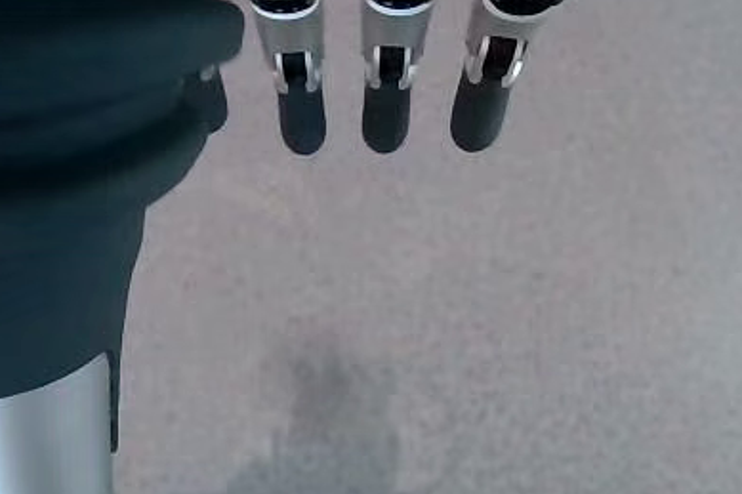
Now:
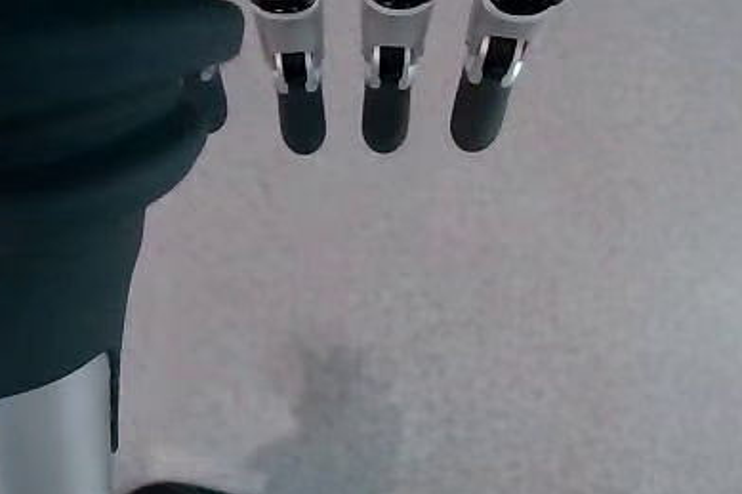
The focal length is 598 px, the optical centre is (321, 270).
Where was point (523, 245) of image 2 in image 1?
[577, 269]
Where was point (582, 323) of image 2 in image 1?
[649, 352]
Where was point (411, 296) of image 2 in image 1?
[459, 329]
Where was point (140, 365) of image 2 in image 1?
[166, 415]
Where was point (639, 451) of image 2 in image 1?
[725, 493]
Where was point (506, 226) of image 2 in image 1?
[557, 249]
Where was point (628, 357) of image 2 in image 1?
[703, 388]
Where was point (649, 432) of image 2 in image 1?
[734, 471]
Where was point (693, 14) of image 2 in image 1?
[733, 23]
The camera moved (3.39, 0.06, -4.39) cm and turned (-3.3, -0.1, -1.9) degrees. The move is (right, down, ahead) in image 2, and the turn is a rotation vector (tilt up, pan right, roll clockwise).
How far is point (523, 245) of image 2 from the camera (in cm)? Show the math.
In image 1: (577, 269)
Lens distortion: small
With the camera's turn undone = (577, 269) rotated by (3.3, 0.1, 1.9) degrees = (579, 243)
Shift in x = 579 - 523 = 56 px
Pixels from centre = 579 - 321 = 258 px
Depth = (focal length · move right - pixels from centre · move ahead) / shift = (598 · 3.39 - 258 · (-4.39)) / 56 = (2027.22 - (-1132.62)) / 56 = 3159.84 / 56 = 56.4 cm
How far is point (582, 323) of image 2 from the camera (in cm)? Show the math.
In image 1: (649, 352)
Lens distortion: small
With the camera's turn undone = (649, 352) rotated by (3.3, 0.1, 1.9) degrees = (646, 328)
Shift in x = 646 - 582 = 64 px
Pixels from centre = 646 - 321 = 325 px
Depth = (focal length · move right - pixels from centre · move ahead) / shift = (598 · 3.39 - 325 · (-4.39)) / 64 = (2027.22 - (-1426.75)) / 64 = 3453.97 / 64 = 54.0 cm
